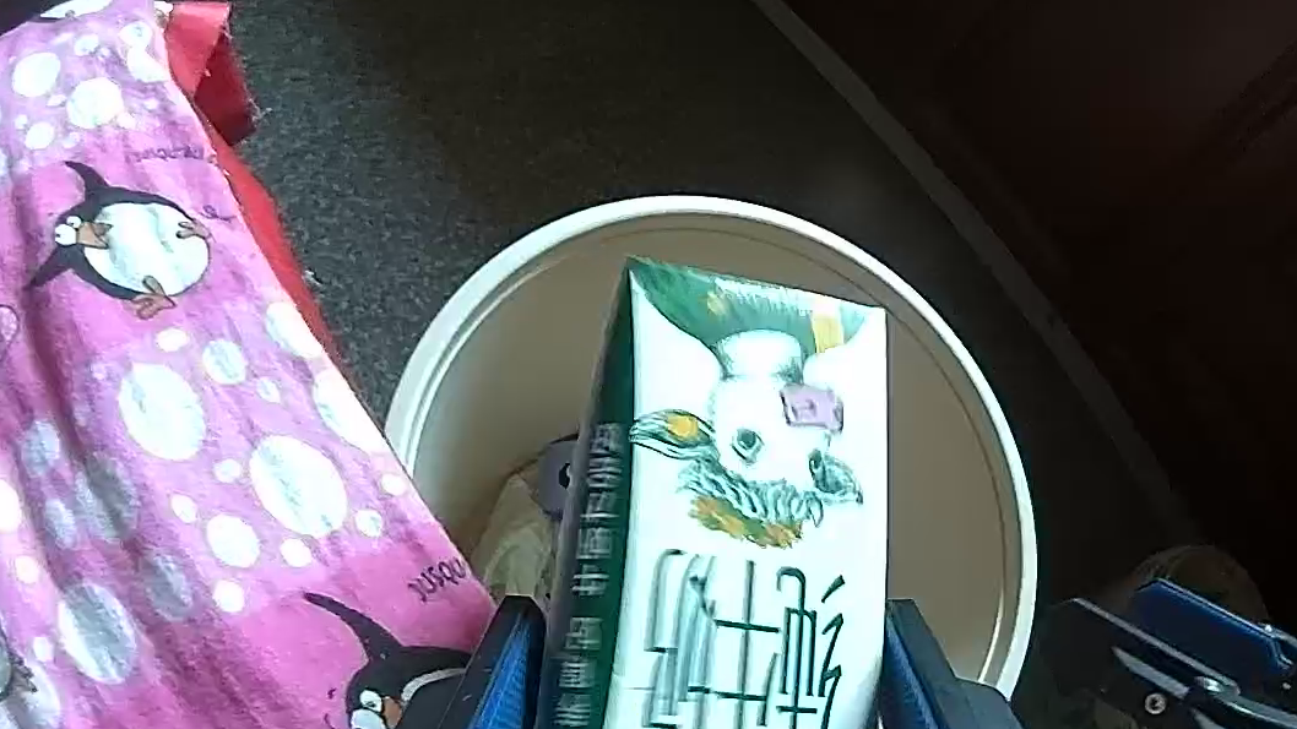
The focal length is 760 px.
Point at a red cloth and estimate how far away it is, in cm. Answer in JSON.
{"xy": [222, 67], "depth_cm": 25.1}
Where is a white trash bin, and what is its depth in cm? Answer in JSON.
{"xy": [1007, 496], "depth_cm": 32.1}
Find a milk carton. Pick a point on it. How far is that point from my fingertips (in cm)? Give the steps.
Where the fingertips would meet: pixel (705, 637), depth ≈ 13.1 cm
Milk carton: pixel (731, 619), depth ≈ 10.1 cm
Ahead = object depth - fingertip depth = 10.1 - 13.1 = -3.0 cm
Right of the fingertips ≈ 0.3 cm
Down from the fingertips ≈ -1.0 cm
Total distance = sqrt(ahead^2 + right^2 + down^2) = sqrt((-3.0)^2 + 0.3^2 + (-1.0)^2) = 3.2 cm
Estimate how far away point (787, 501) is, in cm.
11.0
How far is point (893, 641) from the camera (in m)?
0.10
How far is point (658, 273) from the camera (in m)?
0.12
